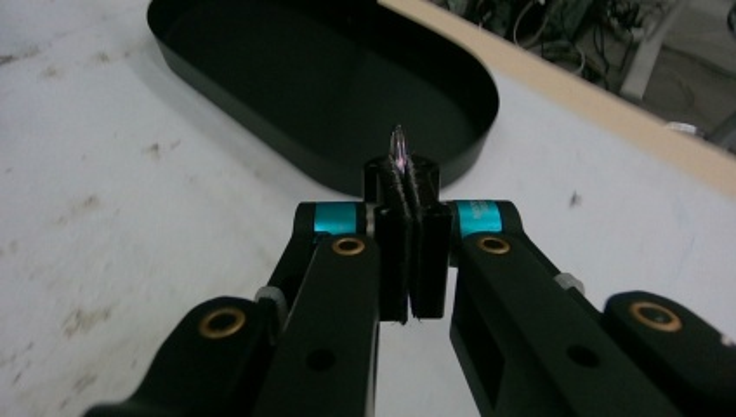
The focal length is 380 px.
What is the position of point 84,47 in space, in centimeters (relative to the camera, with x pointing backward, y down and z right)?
(-31.0, -13.2, -23.4)

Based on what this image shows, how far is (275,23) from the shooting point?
0.334 meters

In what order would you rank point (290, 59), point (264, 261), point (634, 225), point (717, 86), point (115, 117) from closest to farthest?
1. point (264, 261)
2. point (634, 225)
3. point (115, 117)
4. point (290, 59)
5. point (717, 86)

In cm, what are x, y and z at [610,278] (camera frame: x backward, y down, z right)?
(-21.5, 4.1, 13.9)

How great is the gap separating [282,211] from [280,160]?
1.57 inches

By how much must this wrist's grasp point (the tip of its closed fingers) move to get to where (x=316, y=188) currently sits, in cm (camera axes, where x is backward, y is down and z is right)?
(-12.7, -1.9, -4.1)

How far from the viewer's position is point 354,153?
25.3cm

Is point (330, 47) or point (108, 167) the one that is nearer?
point (108, 167)

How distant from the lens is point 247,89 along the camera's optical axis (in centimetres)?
28.4

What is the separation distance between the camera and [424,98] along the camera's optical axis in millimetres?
289

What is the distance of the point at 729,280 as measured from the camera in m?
0.218

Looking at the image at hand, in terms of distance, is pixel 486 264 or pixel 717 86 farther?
pixel 717 86

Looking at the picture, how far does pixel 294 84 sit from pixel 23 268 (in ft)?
0.660

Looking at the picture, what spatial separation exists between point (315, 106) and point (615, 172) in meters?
0.218

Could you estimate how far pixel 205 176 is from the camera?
0.241m

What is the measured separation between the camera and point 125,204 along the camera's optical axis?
22.6cm

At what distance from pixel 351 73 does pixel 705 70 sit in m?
1.795

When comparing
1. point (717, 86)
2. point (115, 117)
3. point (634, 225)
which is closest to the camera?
point (634, 225)

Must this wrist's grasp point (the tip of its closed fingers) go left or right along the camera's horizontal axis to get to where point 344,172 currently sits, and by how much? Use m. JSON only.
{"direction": "left", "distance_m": 0.022}

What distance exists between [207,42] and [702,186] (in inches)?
15.36

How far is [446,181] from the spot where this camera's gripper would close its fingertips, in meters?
0.137

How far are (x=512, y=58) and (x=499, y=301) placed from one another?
34.5 cm

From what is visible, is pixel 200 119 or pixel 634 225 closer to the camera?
pixel 634 225

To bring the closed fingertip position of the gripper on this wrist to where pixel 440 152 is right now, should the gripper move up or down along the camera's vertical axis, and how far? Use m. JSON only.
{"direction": "up", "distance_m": 0.045}

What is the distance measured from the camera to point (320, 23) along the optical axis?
336 millimetres

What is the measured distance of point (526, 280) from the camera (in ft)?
0.215

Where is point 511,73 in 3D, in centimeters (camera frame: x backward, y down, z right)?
(-33.1, -11.8, 12.7)
